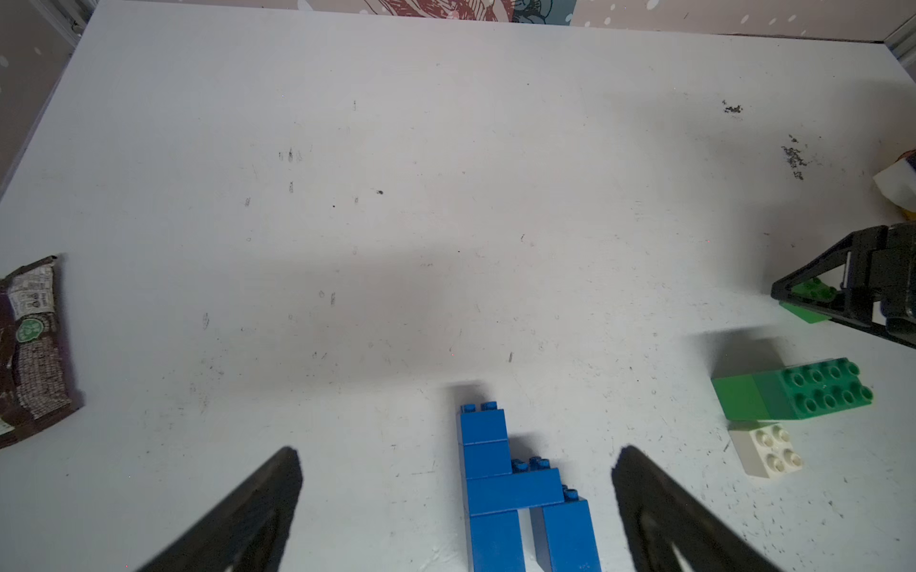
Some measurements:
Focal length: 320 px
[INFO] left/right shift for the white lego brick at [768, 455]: Right by 0.241 metres
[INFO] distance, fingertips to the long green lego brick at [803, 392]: 0.280 metres
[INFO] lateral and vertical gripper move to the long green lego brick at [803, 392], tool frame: Right by 0.246 metres; down by 0.081 metres
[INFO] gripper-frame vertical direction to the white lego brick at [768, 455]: Down
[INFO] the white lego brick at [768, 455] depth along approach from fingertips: 0.100 metres
